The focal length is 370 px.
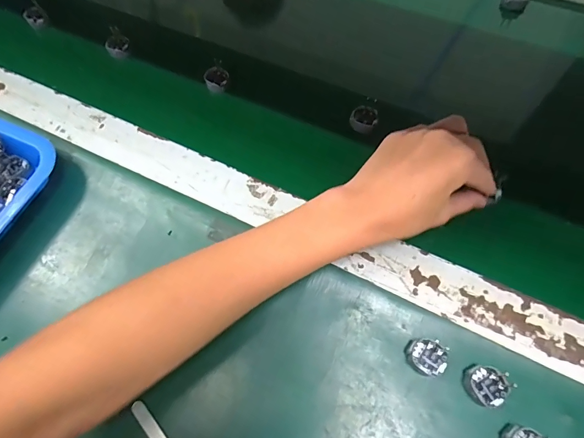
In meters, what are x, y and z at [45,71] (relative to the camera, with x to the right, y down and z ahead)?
(-0.292, -0.175, 0.431)

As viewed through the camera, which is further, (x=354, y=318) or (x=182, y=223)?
(x=182, y=223)

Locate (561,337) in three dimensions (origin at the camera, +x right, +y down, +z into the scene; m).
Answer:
(0.211, 0.093, 0.304)

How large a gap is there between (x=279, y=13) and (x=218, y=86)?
38.88 inches

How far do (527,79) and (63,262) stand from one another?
0.781 metres

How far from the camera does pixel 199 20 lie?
1.186 meters

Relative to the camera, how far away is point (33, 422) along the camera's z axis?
0.614 ft

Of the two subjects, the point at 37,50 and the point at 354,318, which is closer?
the point at 354,318

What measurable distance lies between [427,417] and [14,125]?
19.25 inches

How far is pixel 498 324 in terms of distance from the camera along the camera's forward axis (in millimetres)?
309

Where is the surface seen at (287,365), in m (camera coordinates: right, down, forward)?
(-0.004, 0.119, 0.304)

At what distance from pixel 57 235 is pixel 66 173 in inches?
2.75

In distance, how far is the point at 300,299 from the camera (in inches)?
12.30

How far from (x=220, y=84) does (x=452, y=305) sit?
1.083ft

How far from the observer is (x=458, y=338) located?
30.0cm

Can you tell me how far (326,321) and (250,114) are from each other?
0.275 meters

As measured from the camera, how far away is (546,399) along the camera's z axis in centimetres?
28.6

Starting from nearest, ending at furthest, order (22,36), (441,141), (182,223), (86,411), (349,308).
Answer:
(86,411) → (441,141) → (349,308) → (182,223) → (22,36)

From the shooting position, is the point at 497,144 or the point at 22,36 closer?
the point at 22,36

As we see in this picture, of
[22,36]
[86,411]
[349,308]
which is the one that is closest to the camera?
[86,411]

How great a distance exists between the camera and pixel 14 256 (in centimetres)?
34.1

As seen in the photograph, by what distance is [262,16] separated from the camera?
4.132 ft

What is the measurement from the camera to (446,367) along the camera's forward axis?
0.287 metres
